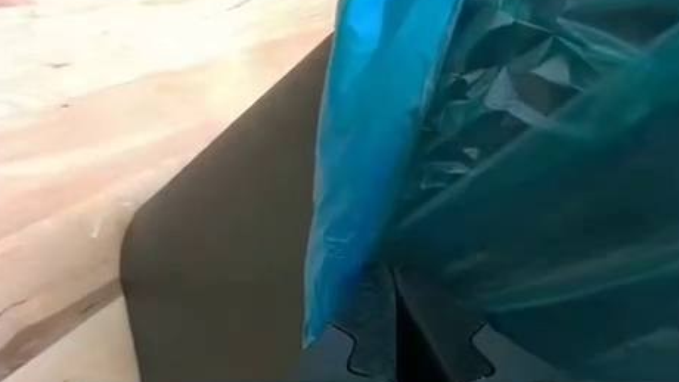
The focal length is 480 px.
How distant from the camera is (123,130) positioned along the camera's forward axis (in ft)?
0.793

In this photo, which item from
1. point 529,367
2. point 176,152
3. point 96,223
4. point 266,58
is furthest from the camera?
point 266,58

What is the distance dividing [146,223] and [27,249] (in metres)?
0.046

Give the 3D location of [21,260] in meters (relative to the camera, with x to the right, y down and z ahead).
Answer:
(-0.125, 0.027, 0.189)

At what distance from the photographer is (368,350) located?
64 mm

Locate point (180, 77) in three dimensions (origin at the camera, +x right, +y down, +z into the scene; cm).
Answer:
(-9.2, -6.6, 28.1)

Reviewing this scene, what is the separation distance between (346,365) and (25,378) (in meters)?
0.173

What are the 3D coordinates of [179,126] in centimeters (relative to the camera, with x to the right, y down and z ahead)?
(-8.9, -3.6, 26.9)

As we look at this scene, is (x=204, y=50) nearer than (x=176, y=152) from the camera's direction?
No

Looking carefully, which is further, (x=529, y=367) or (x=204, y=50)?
(x=204, y=50)

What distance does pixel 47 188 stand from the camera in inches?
8.10

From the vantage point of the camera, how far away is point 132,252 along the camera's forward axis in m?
0.212

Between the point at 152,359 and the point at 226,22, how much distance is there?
0.225 m

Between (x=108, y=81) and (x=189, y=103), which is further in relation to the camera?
(x=189, y=103)

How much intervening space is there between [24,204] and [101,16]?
4.40 inches

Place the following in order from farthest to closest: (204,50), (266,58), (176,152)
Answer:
(266,58)
(204,50)
(176,152)

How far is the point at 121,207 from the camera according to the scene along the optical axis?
22.8 cm

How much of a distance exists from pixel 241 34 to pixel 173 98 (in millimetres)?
89

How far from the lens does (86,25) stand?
24.4cm

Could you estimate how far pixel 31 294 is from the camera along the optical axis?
0.188 m

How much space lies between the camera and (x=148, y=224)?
0.209 meters

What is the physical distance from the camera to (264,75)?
341 mm
